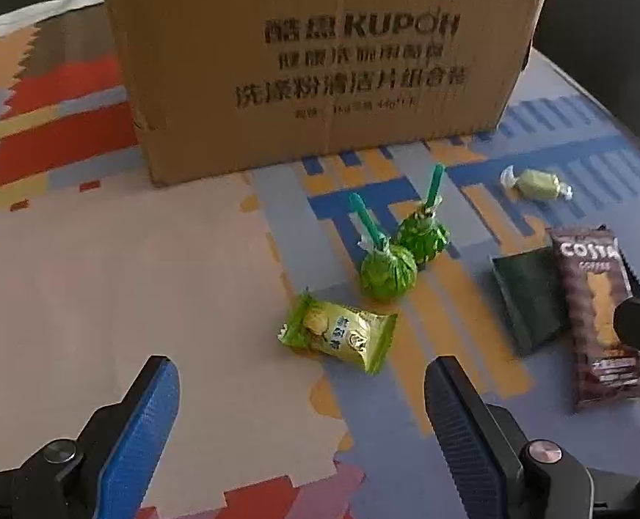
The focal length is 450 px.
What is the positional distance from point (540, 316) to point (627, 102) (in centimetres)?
59.6

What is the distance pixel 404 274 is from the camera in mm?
194

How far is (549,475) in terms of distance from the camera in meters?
0.067

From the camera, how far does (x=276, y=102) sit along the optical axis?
0.219 meters

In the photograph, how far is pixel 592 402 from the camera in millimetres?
174

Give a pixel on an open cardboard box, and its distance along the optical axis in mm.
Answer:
(321, 20), 186 mm

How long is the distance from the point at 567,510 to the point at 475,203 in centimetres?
21.0

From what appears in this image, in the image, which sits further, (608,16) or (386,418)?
(608,16)

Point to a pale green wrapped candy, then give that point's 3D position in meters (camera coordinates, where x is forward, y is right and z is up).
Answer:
(535, 183), at (0.248, 0.131, 0.045)

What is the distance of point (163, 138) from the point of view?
21.4 cm

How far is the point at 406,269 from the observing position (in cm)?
19.4

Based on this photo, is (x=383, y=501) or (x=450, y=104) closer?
(x=383, y=501)

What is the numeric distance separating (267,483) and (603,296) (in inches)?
6.89

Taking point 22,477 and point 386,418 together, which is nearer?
point 22,477

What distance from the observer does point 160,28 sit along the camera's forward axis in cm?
16.5

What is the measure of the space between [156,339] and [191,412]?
39 mm

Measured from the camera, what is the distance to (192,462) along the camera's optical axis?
158mm

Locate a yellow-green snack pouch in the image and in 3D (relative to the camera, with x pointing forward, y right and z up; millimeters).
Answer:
(338, 331), at (179, 8, -29)

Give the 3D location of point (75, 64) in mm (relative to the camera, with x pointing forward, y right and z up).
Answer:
(340, -221, 178)

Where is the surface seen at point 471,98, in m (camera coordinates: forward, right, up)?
(0.256, 0.095, 0.099)
